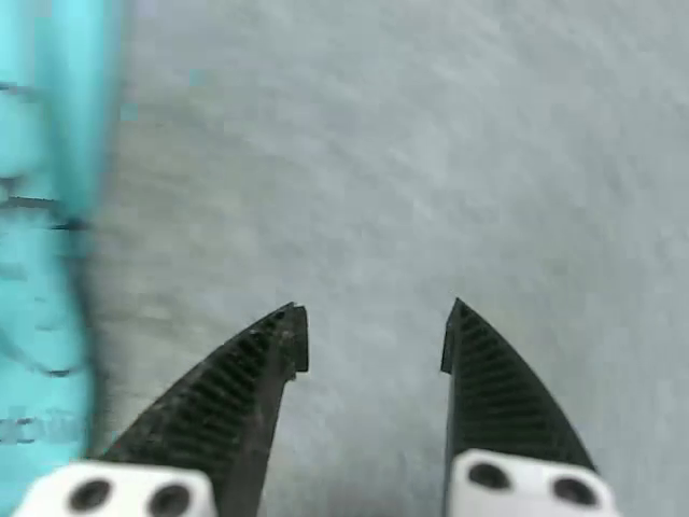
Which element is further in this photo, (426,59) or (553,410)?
(426,59)

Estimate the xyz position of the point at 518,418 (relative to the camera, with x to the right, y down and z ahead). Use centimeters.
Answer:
(3.3, 3.1, 9.0)

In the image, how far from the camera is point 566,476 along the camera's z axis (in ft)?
0.238

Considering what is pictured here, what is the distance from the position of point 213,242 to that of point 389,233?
100 millimetres

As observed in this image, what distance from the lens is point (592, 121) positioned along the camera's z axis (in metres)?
0.299

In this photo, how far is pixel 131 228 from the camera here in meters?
0.263

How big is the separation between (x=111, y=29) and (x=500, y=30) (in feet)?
0.697

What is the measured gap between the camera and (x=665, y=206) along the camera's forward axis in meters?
0.312

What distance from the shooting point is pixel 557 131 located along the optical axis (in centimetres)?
29.6

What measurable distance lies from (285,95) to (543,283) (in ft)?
0.631

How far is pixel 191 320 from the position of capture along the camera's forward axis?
276mm

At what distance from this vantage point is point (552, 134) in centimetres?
29.6

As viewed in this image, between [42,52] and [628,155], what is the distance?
1.102ft

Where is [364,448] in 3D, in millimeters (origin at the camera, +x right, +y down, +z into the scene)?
(16, 121, 301)

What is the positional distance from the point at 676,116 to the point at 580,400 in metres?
0.189

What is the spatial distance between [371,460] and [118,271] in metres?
0.186

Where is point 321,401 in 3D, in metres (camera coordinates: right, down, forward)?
(-0.010, 0.091, 0.295)

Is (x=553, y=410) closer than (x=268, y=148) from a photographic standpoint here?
Yes

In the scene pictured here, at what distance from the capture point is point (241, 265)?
277 millimetres

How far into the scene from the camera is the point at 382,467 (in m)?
0.305
